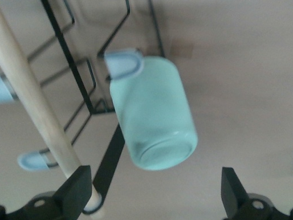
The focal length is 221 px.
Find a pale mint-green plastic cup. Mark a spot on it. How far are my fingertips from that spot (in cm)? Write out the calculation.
Where the fingertips would meet: at (158, 171), depth ≈ 16.4 cm
Pale mint-green plastic cup: at (154, 113), depth ≈ 20.3 cm
Ahead = object depth − fingertip depth = 20.3 − 16.4 = 3.9 cm
Right of the fingertips ≈ -0.6 cm
Down from the fingertips ≈ -4.0 cm
Straight-line distance = √(ahead² + right² + down²) = √(3.9² + (-0.6)² + (-4.0)²) = 5.6 cm
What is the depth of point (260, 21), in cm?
27.7
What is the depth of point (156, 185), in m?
0.42
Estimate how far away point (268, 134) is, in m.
0.35
